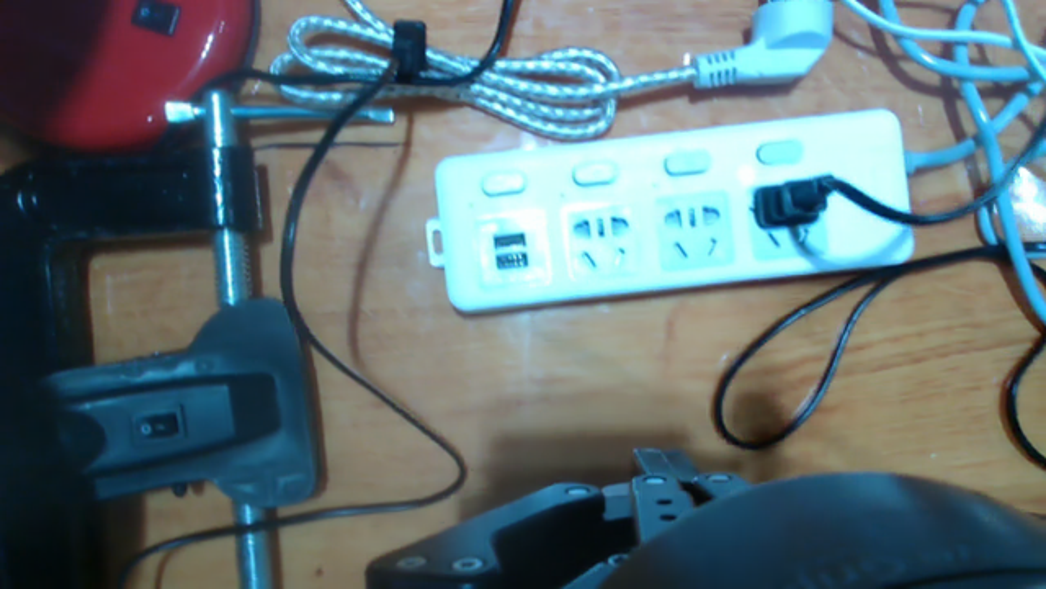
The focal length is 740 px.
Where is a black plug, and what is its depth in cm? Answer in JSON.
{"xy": [790, 203], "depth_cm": 31.4}
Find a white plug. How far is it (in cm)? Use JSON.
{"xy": [775, 59], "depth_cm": 34.2}
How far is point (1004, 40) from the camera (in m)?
0.34
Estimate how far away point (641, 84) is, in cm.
34.6
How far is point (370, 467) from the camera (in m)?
0.36
